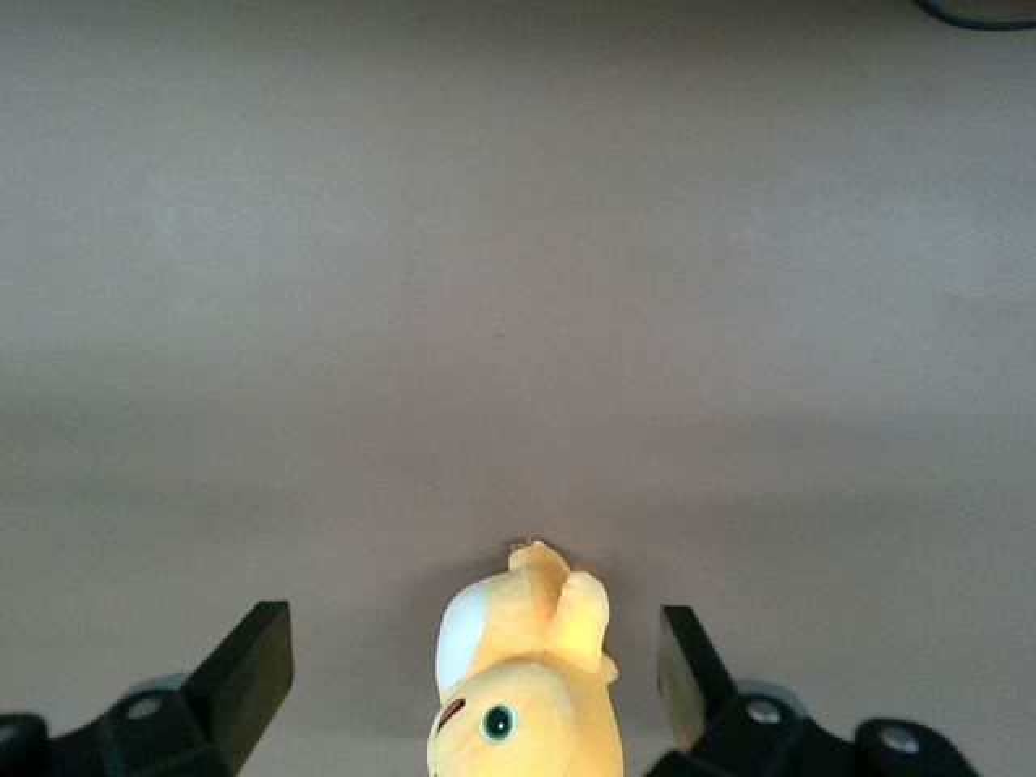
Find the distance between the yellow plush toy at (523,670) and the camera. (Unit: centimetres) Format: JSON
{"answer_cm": 40.8}
